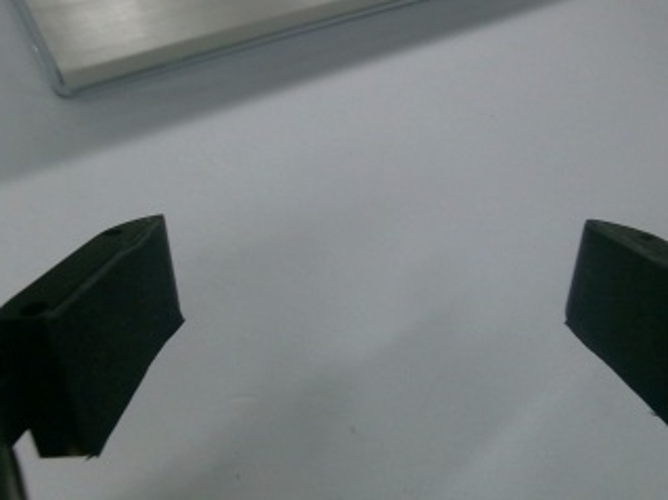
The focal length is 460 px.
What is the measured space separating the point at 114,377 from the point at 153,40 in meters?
0.213

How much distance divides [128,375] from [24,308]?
0.072 ft

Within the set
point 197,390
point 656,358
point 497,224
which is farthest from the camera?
point 497,224

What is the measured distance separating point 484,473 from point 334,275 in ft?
0.270

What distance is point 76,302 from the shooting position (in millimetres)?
68

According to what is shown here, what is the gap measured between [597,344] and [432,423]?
0.066m

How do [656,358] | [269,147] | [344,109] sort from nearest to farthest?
[656,358], [269,147], [344,109]

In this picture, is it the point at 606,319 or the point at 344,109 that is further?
the point at 344,109

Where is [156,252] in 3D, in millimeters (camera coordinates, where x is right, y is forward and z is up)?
(-35, 90, 0)

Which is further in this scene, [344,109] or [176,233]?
[344,109]

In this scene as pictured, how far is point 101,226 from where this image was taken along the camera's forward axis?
0.180 meters

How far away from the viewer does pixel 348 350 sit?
154 millimetres

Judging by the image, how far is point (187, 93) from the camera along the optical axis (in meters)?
0.235

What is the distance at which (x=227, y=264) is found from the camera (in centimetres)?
17.2

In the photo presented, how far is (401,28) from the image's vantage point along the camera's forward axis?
0.292 metres

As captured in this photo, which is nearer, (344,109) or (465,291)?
(465,291)

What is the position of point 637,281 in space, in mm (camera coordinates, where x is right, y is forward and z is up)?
(54, 79, -6)

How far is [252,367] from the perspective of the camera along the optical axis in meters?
0.149

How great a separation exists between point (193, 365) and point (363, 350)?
0.056 m

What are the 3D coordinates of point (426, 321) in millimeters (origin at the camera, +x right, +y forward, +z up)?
(33, 163, -26)

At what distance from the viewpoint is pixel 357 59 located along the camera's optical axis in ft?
0.872

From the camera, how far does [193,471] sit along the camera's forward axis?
12.9 cm

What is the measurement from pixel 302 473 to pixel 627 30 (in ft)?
1.163
